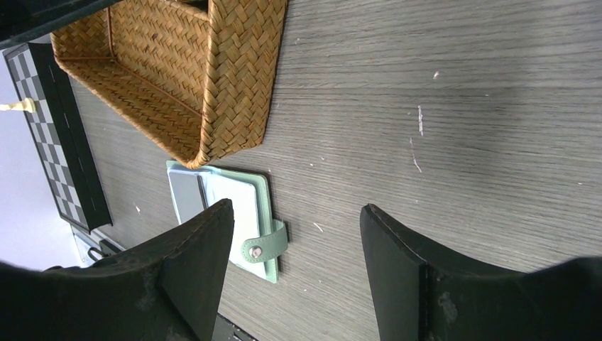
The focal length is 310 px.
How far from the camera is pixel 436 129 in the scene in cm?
16.8

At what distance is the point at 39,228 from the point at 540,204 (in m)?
0.895

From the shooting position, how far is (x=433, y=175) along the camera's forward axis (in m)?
0.176

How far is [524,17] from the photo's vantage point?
0.133 m

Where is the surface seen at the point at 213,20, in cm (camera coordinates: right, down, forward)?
(-4.8, -8.2, 16.5)

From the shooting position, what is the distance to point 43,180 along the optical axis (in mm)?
668

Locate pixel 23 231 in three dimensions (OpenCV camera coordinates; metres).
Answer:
(-0.609, 0.130, 0.663)

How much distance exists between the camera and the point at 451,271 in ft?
0.207

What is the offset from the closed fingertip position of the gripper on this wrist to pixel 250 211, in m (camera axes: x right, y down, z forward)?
(-0.043, 0.018, 0.122)

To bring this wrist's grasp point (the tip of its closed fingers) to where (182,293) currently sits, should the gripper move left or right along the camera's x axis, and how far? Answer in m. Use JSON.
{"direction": "left", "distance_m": 0.031}

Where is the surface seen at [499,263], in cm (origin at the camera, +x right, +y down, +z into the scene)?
(10.8, 5.1, 16.7)

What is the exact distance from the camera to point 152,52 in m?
0.307

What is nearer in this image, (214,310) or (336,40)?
(214,310)

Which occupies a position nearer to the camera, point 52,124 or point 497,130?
point 497,130

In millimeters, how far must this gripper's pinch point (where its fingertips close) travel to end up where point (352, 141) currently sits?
74

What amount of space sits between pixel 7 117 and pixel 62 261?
0.351 metres

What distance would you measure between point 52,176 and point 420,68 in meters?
0.661

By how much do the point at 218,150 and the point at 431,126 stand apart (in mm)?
134

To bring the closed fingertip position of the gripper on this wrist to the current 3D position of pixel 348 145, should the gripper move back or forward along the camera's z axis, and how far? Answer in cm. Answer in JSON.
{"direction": "forward", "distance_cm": 5.5}

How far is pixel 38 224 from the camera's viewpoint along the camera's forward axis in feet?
2.233

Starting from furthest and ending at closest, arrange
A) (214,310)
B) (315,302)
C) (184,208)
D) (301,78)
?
(184,208) → (315,302) → (301,78) → (214,310)

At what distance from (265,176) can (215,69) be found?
0.108 m

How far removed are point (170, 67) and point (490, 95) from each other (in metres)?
0.273

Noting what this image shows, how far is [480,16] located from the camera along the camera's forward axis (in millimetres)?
142

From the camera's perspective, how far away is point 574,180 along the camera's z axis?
13.8 cm

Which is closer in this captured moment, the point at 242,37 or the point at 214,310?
the point at 214,310

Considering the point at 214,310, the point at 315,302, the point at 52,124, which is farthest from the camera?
the point at 52,124
